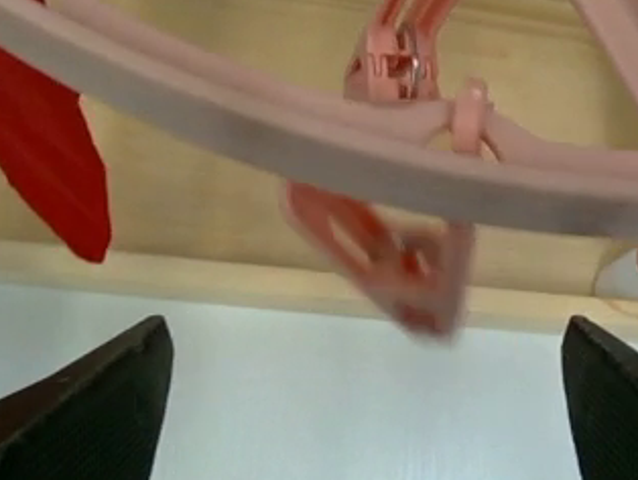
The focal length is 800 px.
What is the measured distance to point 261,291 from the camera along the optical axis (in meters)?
0.47

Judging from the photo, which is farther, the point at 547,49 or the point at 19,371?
the point at 547,49

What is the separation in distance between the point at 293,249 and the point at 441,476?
0.562ft

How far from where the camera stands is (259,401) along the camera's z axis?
0.50 m

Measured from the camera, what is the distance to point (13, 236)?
50.7 centimetres

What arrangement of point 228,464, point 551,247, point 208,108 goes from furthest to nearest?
1. point 551,247
2. point 228,464
3. point 208,108

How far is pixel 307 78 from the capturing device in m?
0.55

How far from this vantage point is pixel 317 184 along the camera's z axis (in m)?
0.10

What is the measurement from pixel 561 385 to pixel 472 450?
0.245ft

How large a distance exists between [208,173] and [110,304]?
0.337 feet

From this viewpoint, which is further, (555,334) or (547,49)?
(547,49)

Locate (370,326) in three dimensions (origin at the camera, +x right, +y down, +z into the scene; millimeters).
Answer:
(34, 55, 515)

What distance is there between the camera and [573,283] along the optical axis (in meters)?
0.53

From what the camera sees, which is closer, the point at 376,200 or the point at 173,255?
the point at 376,200

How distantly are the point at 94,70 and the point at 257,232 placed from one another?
423mm

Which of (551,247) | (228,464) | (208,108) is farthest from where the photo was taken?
(551,247)

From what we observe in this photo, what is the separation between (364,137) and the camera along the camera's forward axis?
0.10m

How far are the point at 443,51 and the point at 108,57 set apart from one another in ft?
1.63

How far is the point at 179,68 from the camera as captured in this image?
0.325ft

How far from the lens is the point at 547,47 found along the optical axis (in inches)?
22.60

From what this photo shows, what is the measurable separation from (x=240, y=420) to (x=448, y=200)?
1.358ft

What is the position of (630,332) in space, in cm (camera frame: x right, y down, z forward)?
(19.9, 5.9, 49.5)

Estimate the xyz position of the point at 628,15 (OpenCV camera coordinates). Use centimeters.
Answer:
(4.4, -3.2, 10.9)
